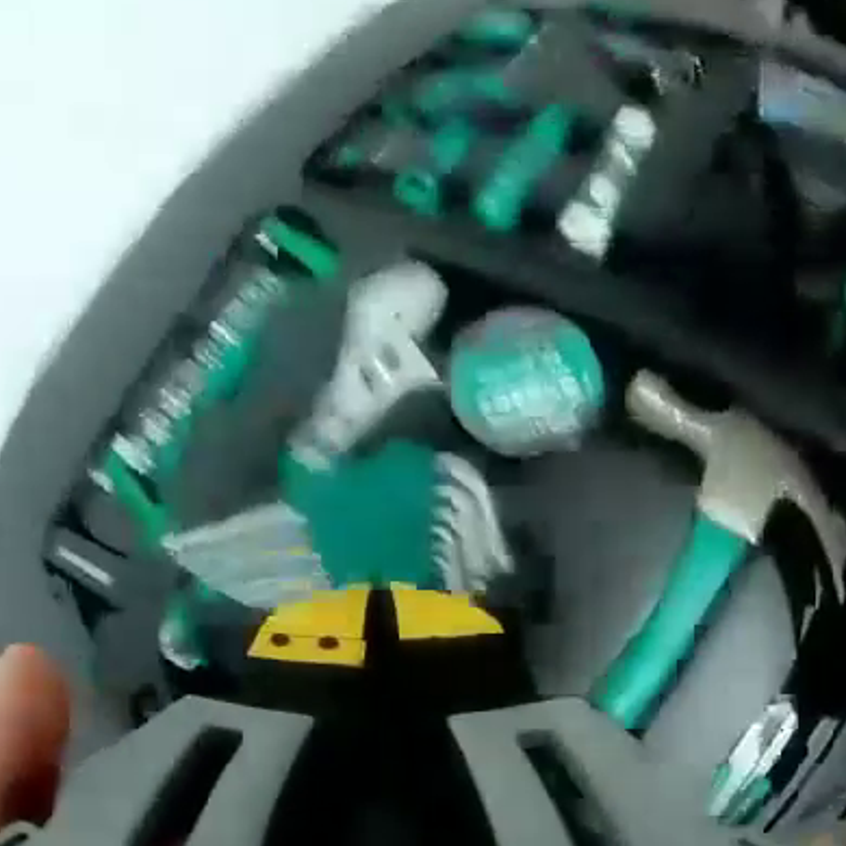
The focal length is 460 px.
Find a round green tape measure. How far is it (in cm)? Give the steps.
Pixel: (528, 382)
Edges: (447, 381), (606, 381)
Size in the image = 606 - 447 = 159 px
Real size ~ 5.7 cm
Depth = focal length * real size / size in the image = 460 * 5.7 / 159 = 16.5 cm
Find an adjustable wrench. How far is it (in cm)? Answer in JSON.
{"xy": [374, 367], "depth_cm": 18.2}
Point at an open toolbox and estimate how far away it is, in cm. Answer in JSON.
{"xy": [35, 513], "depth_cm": 27.0}
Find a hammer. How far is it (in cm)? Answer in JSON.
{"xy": [708, 523], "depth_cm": 11.4}
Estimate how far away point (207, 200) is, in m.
0.336
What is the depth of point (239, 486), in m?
0.181
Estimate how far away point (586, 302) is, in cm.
15.9
